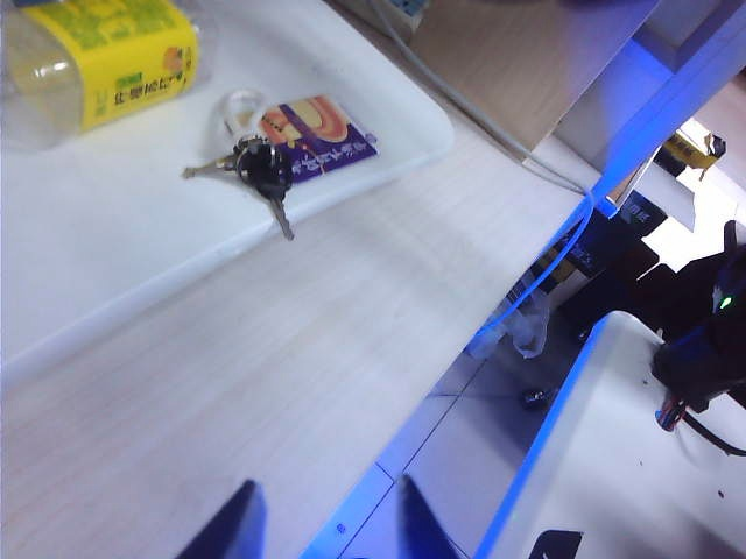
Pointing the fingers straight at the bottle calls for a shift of 16.3 cm left and 3.3 cm up.
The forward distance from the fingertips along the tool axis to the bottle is 21.2 cm.
